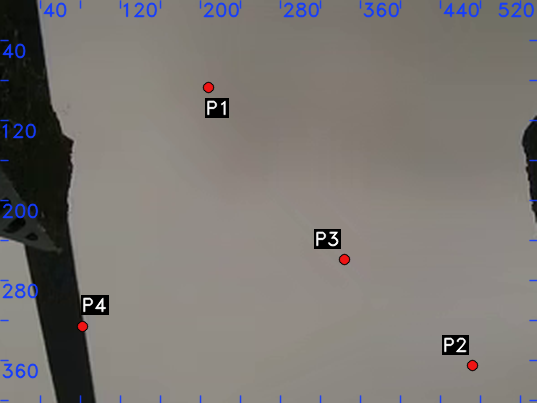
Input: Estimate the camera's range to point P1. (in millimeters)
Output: 314
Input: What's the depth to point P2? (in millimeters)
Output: 428
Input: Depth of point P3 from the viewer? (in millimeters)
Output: 375
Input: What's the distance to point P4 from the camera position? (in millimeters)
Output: 403
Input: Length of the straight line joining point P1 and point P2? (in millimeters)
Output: 240
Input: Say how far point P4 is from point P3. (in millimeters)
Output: 155
